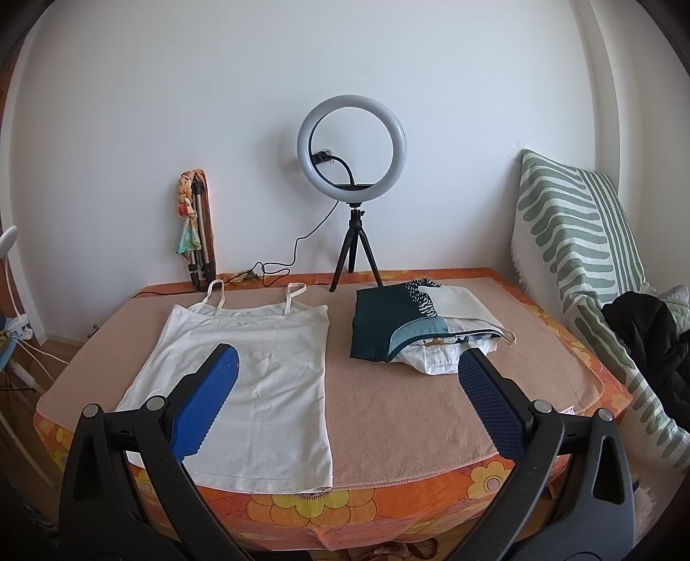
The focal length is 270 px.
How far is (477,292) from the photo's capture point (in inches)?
25.44

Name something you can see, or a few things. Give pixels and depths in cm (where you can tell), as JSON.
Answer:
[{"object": "striped cushion", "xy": [578, 241]}, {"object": "table", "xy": [410, 406], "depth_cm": 32.7}, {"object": "scarf", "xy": [193, 234], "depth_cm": 63.3}, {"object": "tripod", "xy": [353, 222], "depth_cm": 64.3}]

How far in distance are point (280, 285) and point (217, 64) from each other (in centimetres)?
67.9

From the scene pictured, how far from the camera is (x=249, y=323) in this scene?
0.525 m

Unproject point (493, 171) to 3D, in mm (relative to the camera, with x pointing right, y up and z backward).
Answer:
(467, 313, -699)

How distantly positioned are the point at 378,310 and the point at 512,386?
40.4 centimetres

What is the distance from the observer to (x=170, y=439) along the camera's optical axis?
0.053 m

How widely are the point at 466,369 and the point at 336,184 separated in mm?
577

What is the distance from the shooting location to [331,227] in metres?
0.734

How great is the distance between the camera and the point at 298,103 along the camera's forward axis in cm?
59.4

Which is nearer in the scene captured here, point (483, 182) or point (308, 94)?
point (308, 94)

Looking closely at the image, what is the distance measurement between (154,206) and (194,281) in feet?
0.916

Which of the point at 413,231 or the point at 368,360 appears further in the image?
the point at 413,231

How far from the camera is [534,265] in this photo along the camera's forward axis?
2.121 ft

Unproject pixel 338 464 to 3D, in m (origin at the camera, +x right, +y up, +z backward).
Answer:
(-0.007, -0.223, -0.247)

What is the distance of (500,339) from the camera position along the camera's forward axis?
0.446 m

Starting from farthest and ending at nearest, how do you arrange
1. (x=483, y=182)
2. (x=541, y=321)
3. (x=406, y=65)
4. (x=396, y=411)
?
(x=483, y=182), (x=406, y=65), (x=541, y=321), (x=396, y=411)

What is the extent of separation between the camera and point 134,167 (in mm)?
590
